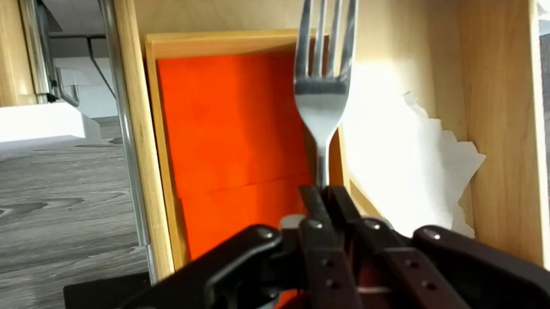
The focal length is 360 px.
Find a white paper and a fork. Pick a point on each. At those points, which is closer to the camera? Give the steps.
White paper: pixel (412, 166), depth ≈ 39.9 cm
Fork: pixel (321, 89), depth ≈ 17.3 cm
Comparison: 17.3 < 39.9
Closer: fork
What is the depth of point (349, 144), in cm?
36.8
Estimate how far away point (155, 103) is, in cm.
26.7
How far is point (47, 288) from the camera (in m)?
0.961
